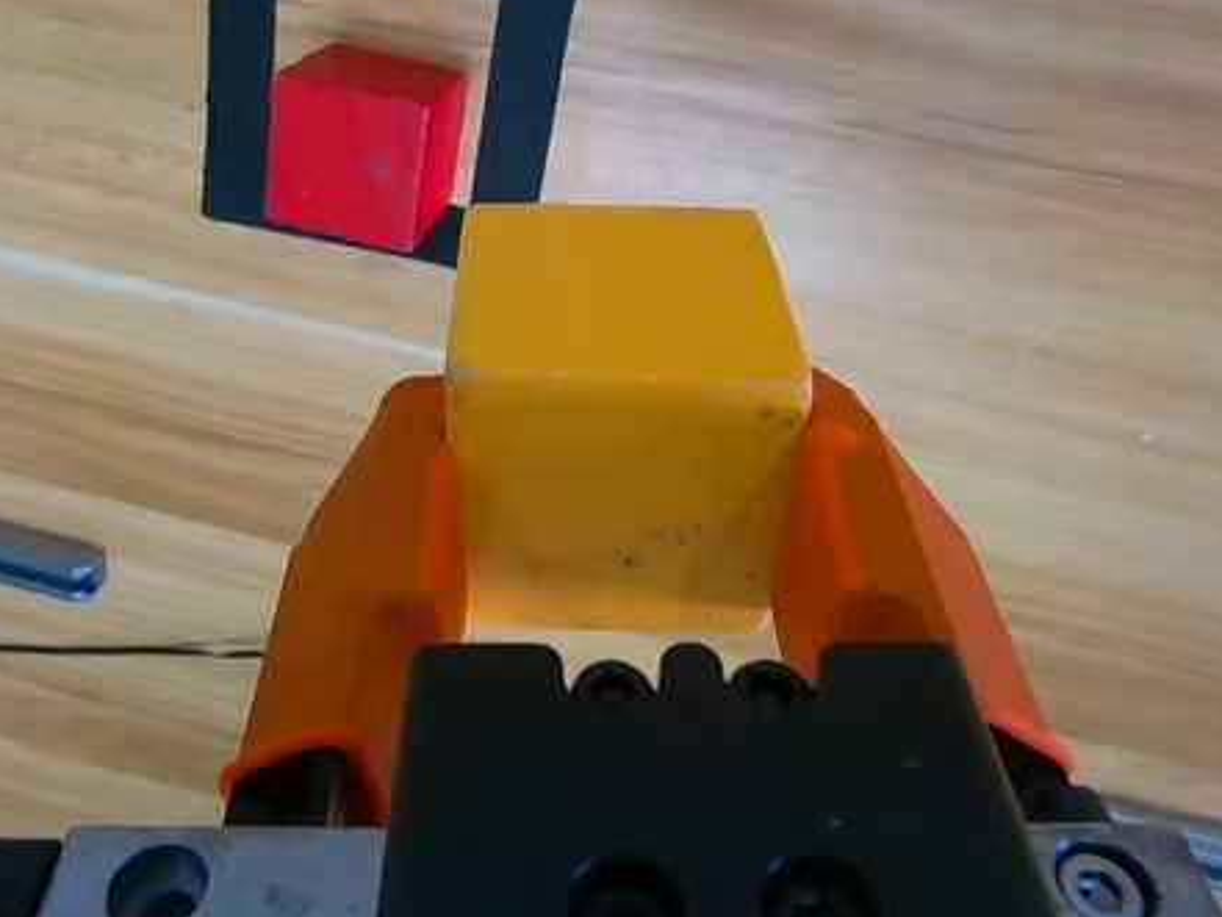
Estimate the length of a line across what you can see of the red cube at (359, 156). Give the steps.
Actual size ≈ 5.2 cm
Edges: (344, 240), (379, 52)
Size in pixels = √((379 − 344)² + (240 − 52)²) = 191 px
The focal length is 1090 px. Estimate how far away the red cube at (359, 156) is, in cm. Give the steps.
Depth = focal length × actual size ÷ size in pixels = 1090 × 5.2 ÷ 191 = 29.7 cm
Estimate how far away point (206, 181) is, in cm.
32.8
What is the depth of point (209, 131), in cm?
32.0
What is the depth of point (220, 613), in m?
0.406
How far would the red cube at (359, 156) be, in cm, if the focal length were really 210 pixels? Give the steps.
Depth = focal length × actual size ÷ size in pixels = 210 × 5.2 ÷ 191 = 5.7 cm
